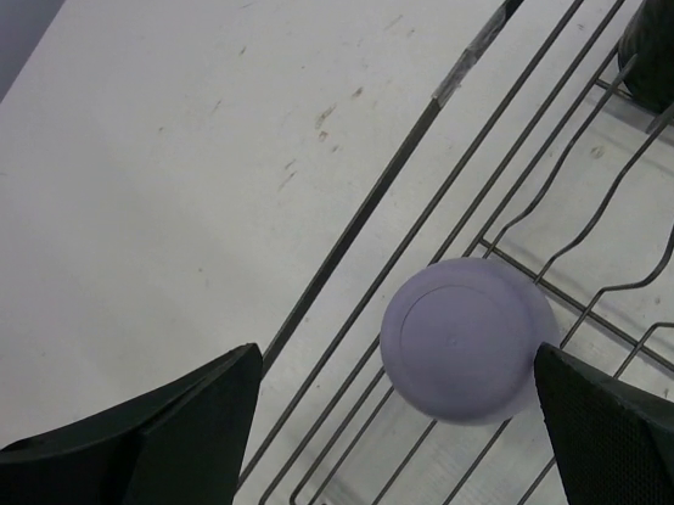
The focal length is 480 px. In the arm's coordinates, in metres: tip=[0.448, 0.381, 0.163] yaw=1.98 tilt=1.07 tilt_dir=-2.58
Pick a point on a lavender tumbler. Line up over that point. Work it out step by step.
Lavender tumbler: pixel (466, 326)
Spot straight below the gripper: (405, 345)
Offset right in the image ≈ 0.021 m
Offset up in the image ≈ 0.005 m
Image right, in the arm's axes = (cos(yaw), sin(yaw)) = (cos(1.98), sin(1.98)) = (-0.398, 0.917)
Image up, in the arm's axes = (-sin(yaw), cos(yaw)) = (-0.917, -0.398)
Move = offset right · image right + offset up · image up = 0.021 · (-0.398, 0.917) + 0.005 · (-0.917, -0.398) = (-0.013, 0.017) m
New position = tip + move = (0.448, 0.381) + (-0.013, 0.017) = (0.435, 0.398) m
Distance to move = √((-0.013)² + 0.017²) = 0.021 m
Lined up already (within 0.02 m)? 0.021 ≥ 0.02, so no
